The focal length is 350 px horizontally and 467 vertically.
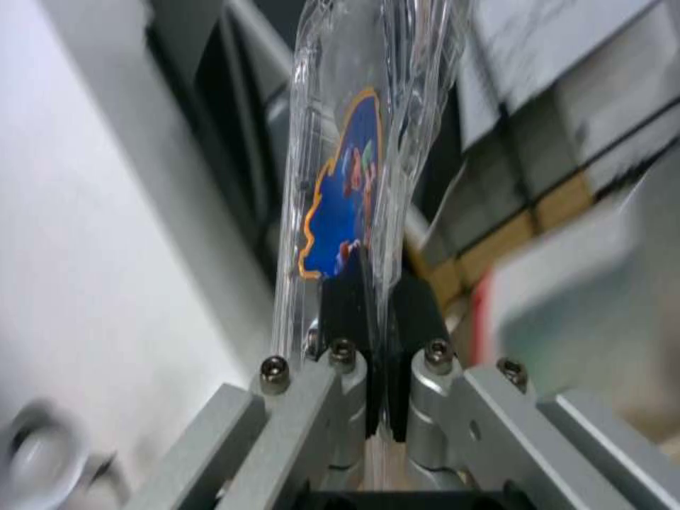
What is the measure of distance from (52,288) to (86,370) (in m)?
0.164

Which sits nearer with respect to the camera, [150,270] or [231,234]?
[150,270]

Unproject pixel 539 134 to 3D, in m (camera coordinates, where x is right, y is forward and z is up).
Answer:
(1.219, 2.123, 0.568)

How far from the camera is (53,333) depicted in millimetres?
822

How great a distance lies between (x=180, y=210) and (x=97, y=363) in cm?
34.5

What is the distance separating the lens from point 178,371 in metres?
0.780

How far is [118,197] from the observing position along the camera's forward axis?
723 millimetres

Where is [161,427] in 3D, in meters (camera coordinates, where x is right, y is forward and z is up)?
(-0.433, 0.826, -0.307)

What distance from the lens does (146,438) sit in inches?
33.17

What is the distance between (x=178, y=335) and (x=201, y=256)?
141mm

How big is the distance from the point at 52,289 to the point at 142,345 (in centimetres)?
24.1

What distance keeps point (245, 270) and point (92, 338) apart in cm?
36.5

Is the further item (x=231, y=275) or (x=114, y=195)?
(x=231, y=275)

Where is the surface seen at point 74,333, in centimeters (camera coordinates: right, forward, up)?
(-63.2, 81.1, -13.5)

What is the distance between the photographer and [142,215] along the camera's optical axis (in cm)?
72.2

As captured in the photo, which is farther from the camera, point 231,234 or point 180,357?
point 231,234

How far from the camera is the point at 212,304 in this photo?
2.526 ft

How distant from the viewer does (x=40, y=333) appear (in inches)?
32.67

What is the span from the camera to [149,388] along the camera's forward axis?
2.643 feet

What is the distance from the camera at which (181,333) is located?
0.757 m

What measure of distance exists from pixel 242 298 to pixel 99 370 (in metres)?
0.357
